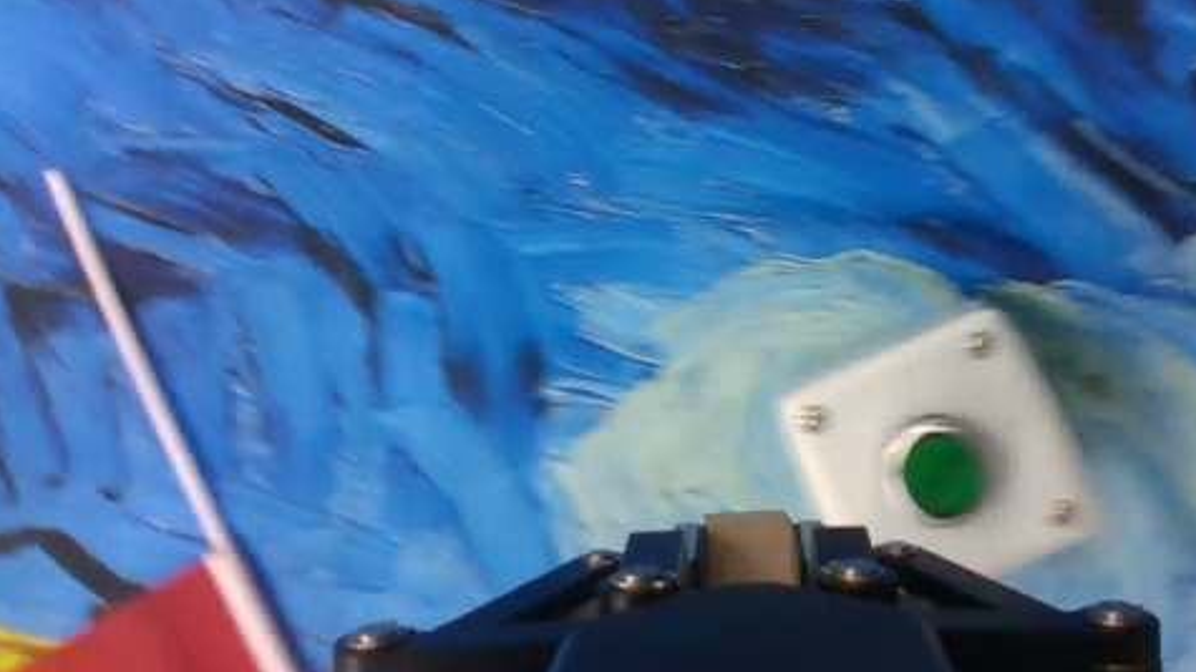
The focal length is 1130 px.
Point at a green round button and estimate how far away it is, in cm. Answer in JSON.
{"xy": [945, 449], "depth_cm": 30.3}
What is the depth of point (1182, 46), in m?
0.377
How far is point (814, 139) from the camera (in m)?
0.386
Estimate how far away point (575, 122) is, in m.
0.392
